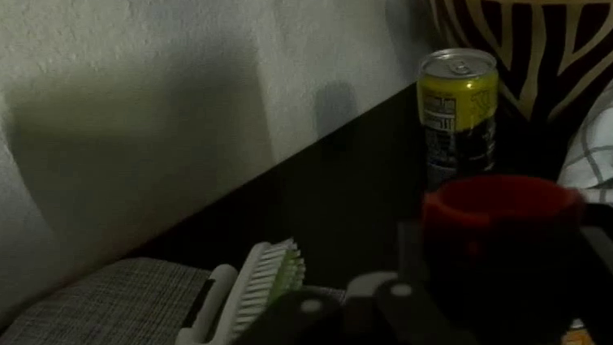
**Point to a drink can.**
[459, 108]

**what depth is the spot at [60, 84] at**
45.8 cm

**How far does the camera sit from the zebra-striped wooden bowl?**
51.3 cm

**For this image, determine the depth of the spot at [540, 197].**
15.2 cm

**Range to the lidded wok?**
The camera can't see the lidded wok from here.

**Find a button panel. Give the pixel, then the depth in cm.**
I can't spot any button panel.

